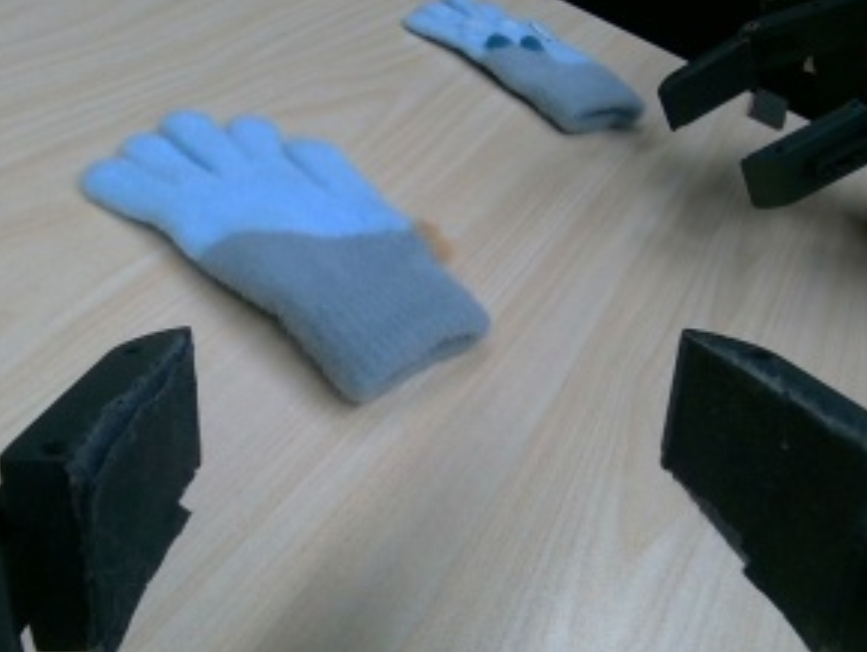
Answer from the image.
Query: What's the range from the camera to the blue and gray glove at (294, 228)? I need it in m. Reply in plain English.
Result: Approximately 0.202 m.
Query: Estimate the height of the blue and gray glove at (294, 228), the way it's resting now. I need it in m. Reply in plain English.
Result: Its top is 0.019 m up.
